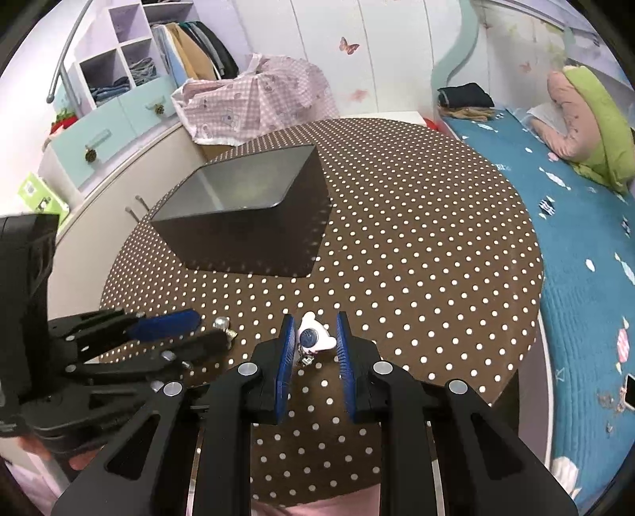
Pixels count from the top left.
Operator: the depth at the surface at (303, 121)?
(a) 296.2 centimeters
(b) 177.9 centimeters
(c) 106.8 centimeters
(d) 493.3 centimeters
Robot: c
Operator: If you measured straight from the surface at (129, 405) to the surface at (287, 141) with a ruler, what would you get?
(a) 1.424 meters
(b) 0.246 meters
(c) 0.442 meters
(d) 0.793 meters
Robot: c
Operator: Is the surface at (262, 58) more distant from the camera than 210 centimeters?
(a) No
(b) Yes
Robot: a
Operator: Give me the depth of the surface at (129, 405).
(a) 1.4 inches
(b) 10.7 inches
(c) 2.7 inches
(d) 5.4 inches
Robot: c
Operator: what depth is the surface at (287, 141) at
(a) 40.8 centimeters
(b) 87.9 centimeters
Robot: a
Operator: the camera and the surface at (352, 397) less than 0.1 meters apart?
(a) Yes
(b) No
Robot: a
